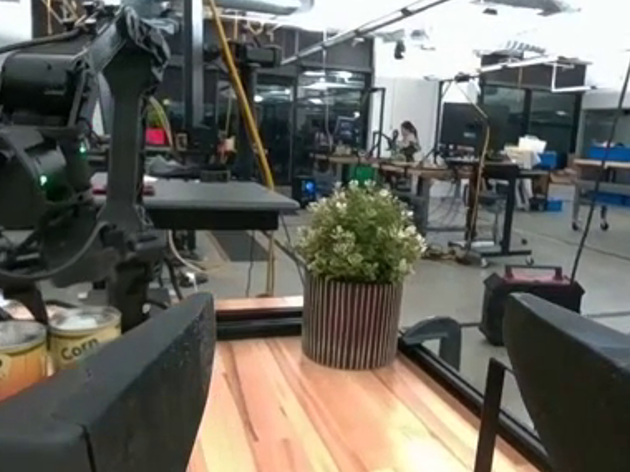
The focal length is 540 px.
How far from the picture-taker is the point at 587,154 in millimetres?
5424

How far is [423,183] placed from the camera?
5038mm

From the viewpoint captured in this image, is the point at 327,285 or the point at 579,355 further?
the point at 327,285

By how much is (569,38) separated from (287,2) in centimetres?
281.9

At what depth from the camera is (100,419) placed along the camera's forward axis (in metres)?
0.062

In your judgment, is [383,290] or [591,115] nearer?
[383,290]

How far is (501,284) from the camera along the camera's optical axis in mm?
2932

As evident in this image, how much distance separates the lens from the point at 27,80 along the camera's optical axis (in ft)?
1.535

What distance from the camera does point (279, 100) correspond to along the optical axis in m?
5.298

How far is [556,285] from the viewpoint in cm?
294.3

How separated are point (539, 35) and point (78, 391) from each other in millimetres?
6031

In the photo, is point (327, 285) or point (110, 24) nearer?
point (110, 24)

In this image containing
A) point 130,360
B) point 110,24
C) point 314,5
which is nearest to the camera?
point 130,360

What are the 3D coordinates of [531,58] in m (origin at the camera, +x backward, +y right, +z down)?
(-5.188, 2.119, -1.736)

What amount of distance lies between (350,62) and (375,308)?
5004 mm

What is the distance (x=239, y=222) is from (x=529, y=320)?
107.1 cm

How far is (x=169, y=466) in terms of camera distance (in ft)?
0.274

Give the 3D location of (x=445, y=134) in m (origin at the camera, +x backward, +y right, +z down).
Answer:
(-4.866, 1.185, -0.920)

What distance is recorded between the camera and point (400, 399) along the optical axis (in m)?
0.620

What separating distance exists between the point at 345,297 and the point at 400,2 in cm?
513.0

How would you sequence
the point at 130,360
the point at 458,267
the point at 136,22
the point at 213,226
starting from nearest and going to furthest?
the point at 130,360, the point at 136,22, the point at 213,226, the point at 458,267

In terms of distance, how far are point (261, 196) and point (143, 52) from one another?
59.5 cm

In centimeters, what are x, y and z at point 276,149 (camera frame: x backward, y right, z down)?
(-533.9, -38.6, -85.7)
